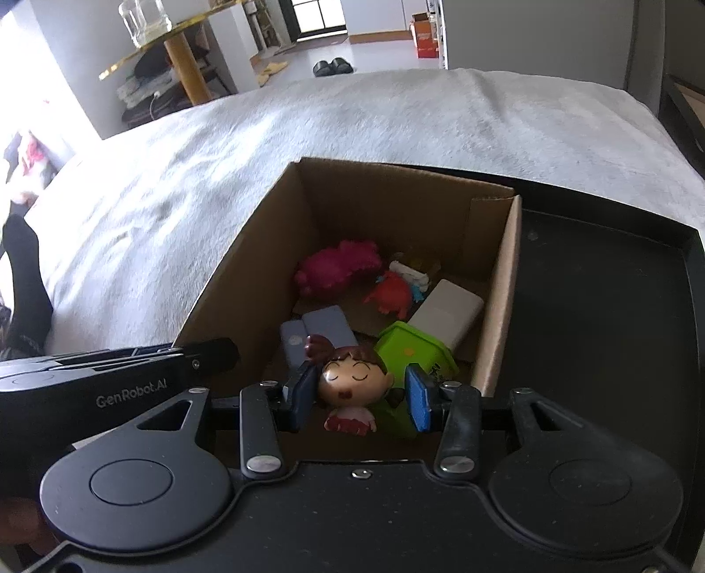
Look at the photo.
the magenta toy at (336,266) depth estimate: 23.6 cm
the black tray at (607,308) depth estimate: 21.6 cm
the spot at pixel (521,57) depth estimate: 110.9 cm
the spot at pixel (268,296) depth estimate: 22.6 cm
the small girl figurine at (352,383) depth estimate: 12.3 cm
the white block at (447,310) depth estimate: 21.5 cm
